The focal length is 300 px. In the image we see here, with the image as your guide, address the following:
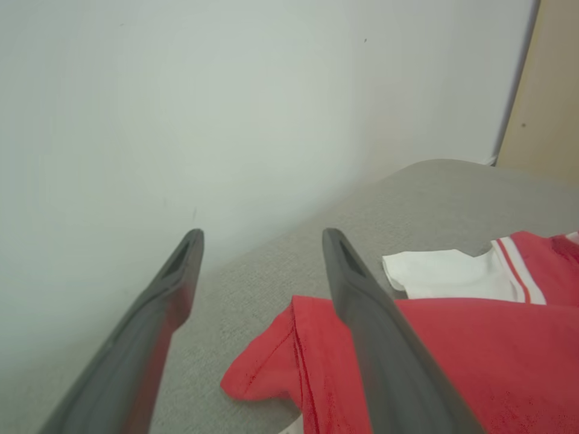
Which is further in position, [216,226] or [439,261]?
[216,226]

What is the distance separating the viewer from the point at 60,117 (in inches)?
10.68

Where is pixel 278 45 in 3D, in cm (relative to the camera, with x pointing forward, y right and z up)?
(41.6, -1.5, 24.2)

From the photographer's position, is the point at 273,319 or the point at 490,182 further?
the point at 490,182

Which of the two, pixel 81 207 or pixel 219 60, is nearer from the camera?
pixel 81 207

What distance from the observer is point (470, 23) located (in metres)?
0.749

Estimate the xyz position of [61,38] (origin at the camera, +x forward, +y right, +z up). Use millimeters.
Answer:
(255, -217, 173)

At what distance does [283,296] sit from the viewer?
0.268 metres

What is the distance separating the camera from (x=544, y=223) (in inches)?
14.99

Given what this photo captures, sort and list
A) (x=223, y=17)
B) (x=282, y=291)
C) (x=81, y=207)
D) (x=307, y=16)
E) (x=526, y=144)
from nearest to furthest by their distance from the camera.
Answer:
(x=282, y=291), (x=81, y=207), (x=223, y=17), (x=307, y=16), (x=526, y=144)

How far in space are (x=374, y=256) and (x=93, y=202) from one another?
32.4cm

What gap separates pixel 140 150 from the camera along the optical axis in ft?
1.093

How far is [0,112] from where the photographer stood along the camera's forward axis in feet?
0.783

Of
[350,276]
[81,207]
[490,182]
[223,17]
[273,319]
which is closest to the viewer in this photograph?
[350,276]

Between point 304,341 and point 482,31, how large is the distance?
0.955 meters

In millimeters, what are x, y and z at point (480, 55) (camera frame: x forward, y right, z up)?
(830, 513, 435)

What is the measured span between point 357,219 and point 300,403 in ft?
0.895

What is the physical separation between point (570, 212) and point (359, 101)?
0.359 metres

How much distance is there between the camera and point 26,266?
0.933 ft

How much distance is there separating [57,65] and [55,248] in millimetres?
194

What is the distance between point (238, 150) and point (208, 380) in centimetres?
31.5

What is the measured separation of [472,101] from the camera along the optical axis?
891mm

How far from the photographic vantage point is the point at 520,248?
30.0cm
